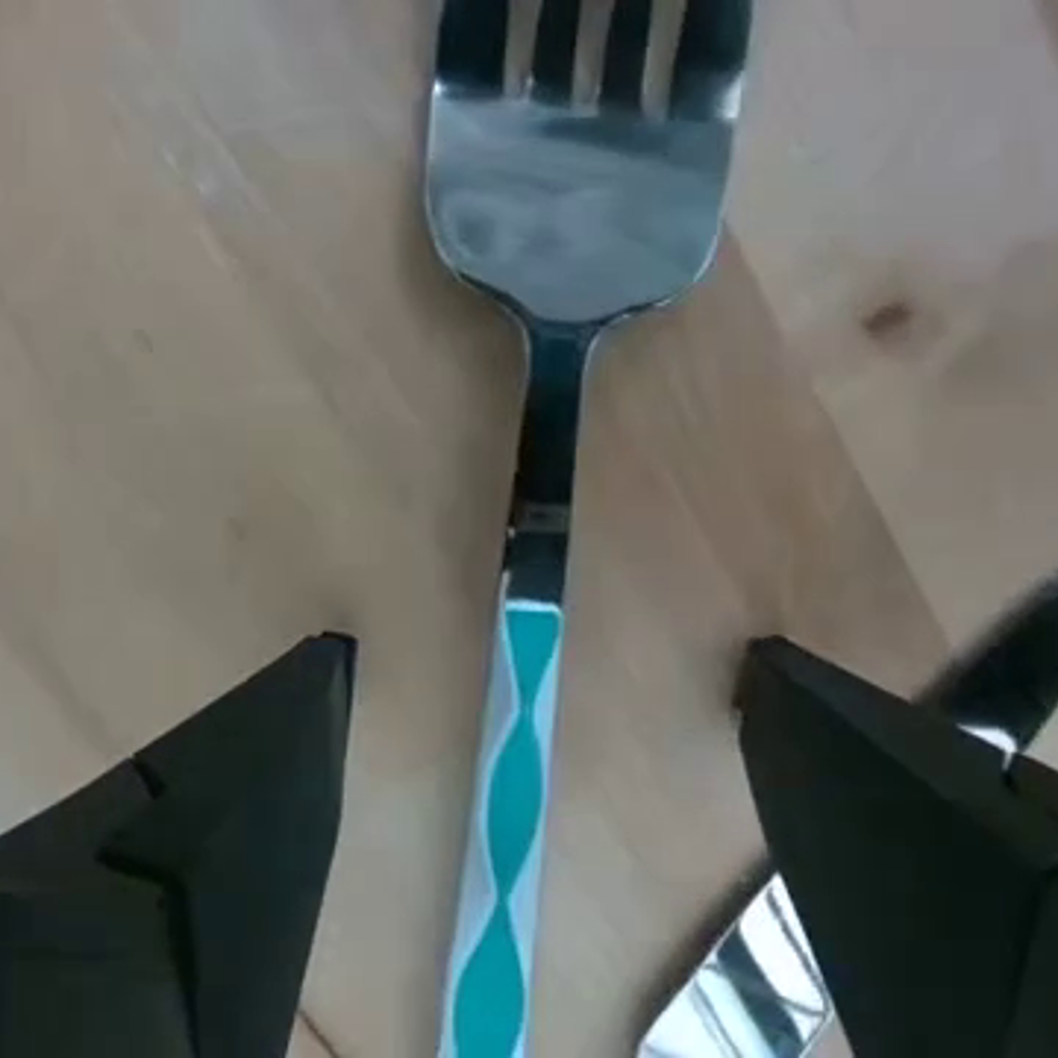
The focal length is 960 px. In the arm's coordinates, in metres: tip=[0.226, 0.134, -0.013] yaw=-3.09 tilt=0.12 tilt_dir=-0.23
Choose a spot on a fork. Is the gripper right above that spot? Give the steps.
Fork: at (553, 177)
Where the gripper would land: (568, 686)
Error right in the picture: about -0.003 m
Error up in the picture: about 0.054 m
Picture right, in the arm's axes = (cos(yaw), sin(yaw)) = (cos(-3.09), sin(-3.09)) = (-0.999, -0.052)
Picture up, in the arm's axes = (-sin(yaw), cos(yaw)) = (0.052, -0.999)
Move = error right * picture right + error up * picture up = -0.003 * (-0.999, -0.052) + 0.054 * (0.052, -0.999) = (0.006, -0.054) m
New position = tip + move = (0.226, 0.134) + (0.006, -0.054) = (0.232, 0.080) m
Length of the move = sqrt(0.006^2 + (-0.054)^2) = 0.054 m
Lined up (within 0.02 m)? 0.054 >= 0.02, so no
